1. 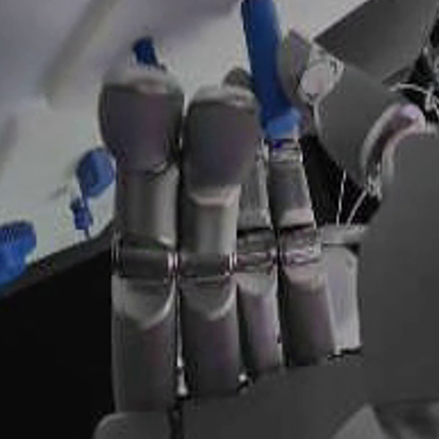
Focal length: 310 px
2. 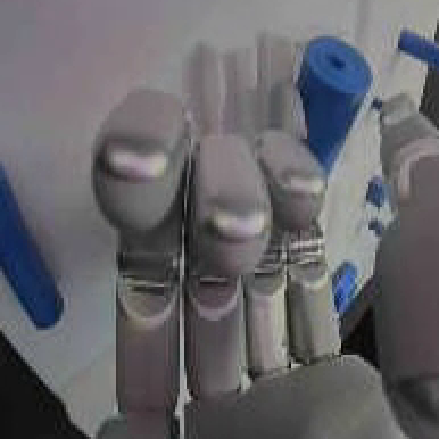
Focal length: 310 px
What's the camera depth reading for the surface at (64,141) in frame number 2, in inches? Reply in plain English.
Approximately 4.3 inches.
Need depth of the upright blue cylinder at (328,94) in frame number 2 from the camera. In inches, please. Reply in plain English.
About 4.8 inches from the camera.
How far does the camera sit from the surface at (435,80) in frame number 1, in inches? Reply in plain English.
The depth is 32.2 inches.
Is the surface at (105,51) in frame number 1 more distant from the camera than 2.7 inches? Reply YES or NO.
YES
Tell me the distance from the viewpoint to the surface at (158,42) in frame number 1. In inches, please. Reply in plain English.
That's 5.1 inches.
